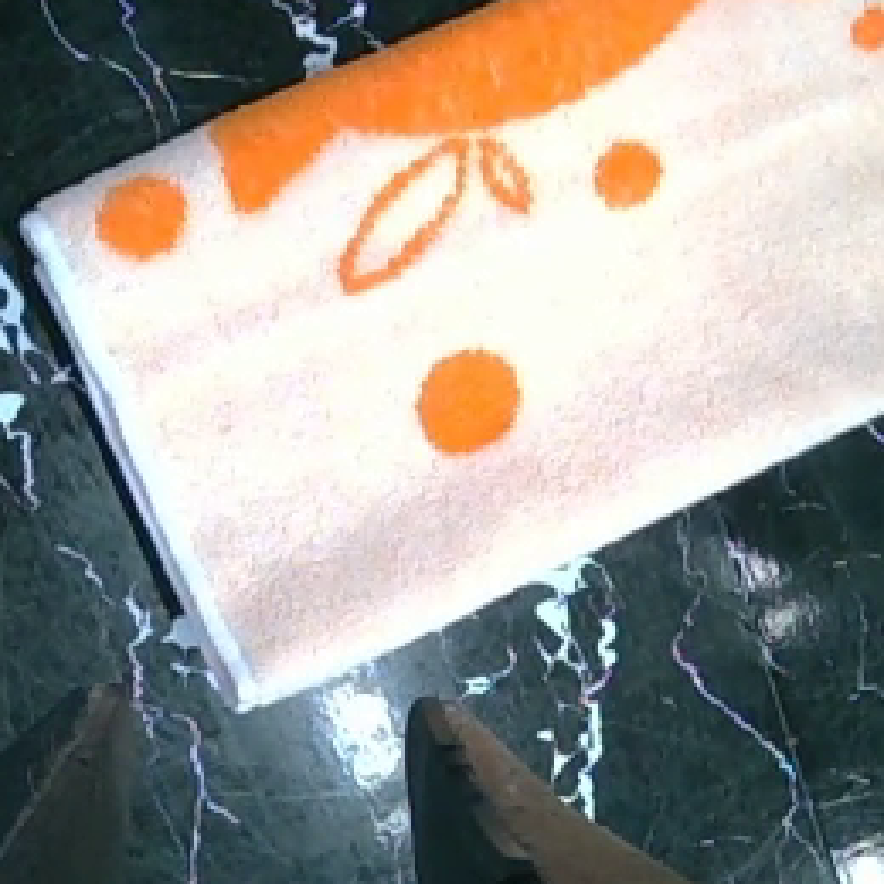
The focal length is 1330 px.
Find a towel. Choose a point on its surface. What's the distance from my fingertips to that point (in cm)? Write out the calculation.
Where the fingertips would meet: pixel (266, 725), depth ≈ 14.9 cm
Towel: pixel (569, 260), depth ≈ 31.4 cm
Ahead = object depth - fingertip depth = 31.4 - 14.9 = 16.5 cm
Right of the fingertips ≈ 6.9 cm
Down from the fingertips ≈ -8.9 cm
Distance = √(ahead² + right² + down²) = √(16.5² + 6.9² + (-8.9)²) = 20.0 cm
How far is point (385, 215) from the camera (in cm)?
29.9
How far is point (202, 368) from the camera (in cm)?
29.5
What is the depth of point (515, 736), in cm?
35.5
